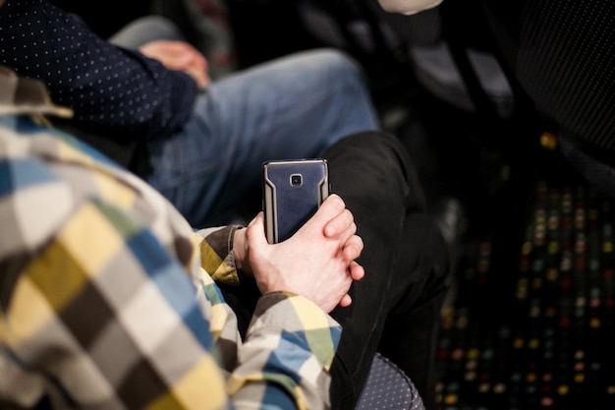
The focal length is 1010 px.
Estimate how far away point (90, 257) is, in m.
0.93
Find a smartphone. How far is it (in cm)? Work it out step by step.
Location: (292, 195)
Endpoints: (268, 241), (310, 159)
Span in the image = √((310 - 268)² + (241 - 159)²) = 92 px
True span ≈ 11.2 cm
Distance = focal length · true span / span in the image = 1010 · 11.2 / 92 = 123.0 cm
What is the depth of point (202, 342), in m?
0.99
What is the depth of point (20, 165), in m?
0.93
